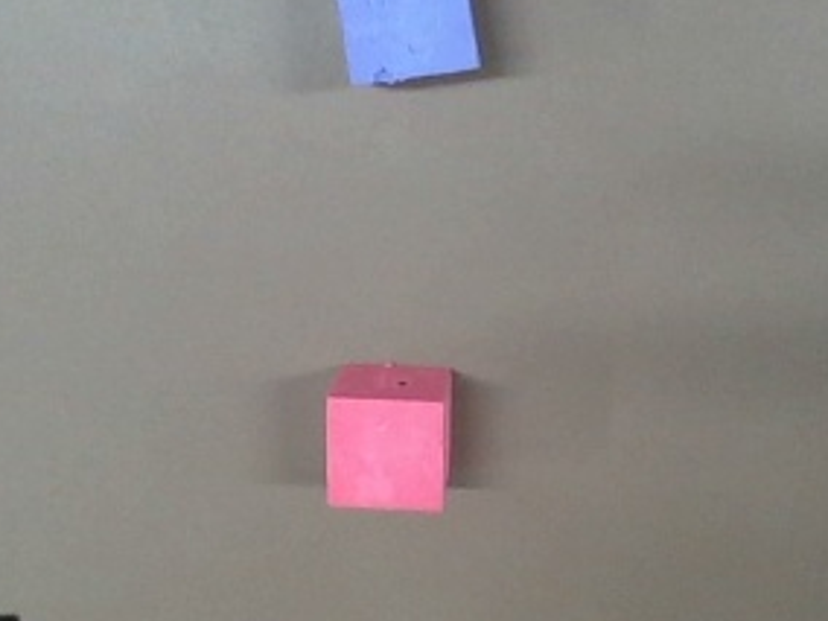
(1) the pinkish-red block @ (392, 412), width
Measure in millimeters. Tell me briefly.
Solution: A grasp on the pinkish-red block @ (392, 412) requires a jaw opening of about 61 mm.
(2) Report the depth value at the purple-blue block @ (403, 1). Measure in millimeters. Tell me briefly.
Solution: Measured from the camera, the purple-blue block @ (403, 1) is 532 mm away.
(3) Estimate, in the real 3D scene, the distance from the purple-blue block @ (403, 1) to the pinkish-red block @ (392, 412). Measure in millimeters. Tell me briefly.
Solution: The distance of the purple-blue block @ (403, 1) from the pinkish-red block @ (392, 412) is about 203 mm.
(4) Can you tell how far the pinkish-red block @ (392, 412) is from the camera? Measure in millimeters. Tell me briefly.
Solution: The pinkish-red block @ (392, 412) appears at a camera distance of 572 mm.
